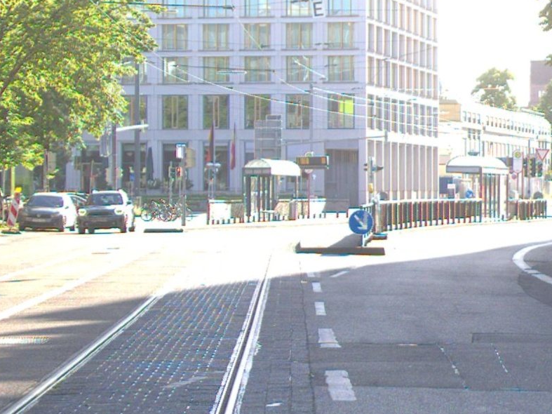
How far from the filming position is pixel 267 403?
54.7ft

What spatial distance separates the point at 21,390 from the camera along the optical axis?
17854 millimetres

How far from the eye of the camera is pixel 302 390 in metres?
17.7

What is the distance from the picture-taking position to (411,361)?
2110cm

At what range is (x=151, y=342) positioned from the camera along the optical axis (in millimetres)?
23041

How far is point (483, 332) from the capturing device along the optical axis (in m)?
25.6

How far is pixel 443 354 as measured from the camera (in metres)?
21.9

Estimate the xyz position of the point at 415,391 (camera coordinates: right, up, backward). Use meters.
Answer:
(1.04, -1.36, -17.86)

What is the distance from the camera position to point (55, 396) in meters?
17.3

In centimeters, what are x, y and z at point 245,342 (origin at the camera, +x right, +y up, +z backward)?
(-29, -130, -2333)

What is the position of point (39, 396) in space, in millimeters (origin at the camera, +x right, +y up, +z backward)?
(-1680, -1341, -17224)

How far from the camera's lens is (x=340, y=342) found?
23522mm
